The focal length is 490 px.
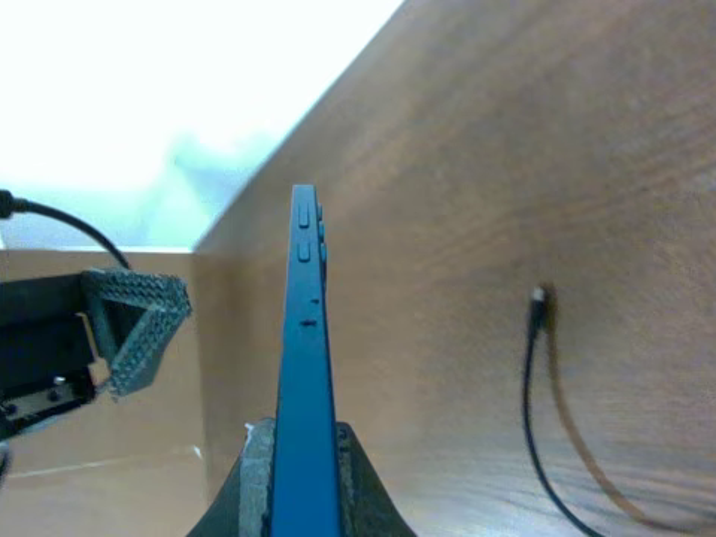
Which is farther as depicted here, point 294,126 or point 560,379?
point 294,126

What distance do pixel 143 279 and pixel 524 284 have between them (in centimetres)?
23.3

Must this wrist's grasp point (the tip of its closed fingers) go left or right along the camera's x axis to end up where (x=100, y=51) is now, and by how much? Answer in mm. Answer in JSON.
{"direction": "left", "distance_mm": 234}

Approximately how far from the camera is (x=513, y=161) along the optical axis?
1.088ft

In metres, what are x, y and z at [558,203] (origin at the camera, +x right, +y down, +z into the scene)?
(0.121, -0.039, 0.304)

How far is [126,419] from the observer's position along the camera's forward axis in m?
0.878

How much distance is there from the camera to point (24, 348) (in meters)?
0.216

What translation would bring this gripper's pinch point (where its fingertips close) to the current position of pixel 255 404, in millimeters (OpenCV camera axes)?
(-146, 171, 625)

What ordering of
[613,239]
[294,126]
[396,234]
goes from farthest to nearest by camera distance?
1. [294,126]
2. [396,234]
3. [613,239]

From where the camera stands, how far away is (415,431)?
41.1 centimetres

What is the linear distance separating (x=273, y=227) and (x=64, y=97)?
0.293 m

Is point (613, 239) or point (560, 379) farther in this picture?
point (560, 379)

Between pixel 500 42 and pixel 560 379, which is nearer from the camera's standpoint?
pixel 560 379

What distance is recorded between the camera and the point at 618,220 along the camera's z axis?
27.4 cm

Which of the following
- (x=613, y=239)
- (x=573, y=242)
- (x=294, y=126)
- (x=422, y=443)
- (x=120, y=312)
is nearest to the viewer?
(x=120, y=312)

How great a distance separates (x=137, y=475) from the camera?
868 mm

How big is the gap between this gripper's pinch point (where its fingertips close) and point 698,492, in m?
0.235

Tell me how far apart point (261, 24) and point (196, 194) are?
393 millimetres

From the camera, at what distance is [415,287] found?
0.416m

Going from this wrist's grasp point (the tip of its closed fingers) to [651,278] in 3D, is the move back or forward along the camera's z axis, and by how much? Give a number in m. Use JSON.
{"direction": "forward", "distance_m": 0.166}

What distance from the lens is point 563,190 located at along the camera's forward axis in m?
0.302

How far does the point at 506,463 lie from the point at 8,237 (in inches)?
35.14

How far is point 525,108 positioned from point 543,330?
0.471ft

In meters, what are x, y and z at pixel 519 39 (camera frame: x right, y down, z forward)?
(0.106, -0.151, 0.328)

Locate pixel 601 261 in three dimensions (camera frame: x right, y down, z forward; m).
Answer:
(0.135, -0.004, 0.282)

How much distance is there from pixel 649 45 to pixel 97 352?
326 millimetres

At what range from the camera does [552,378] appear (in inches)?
12.07
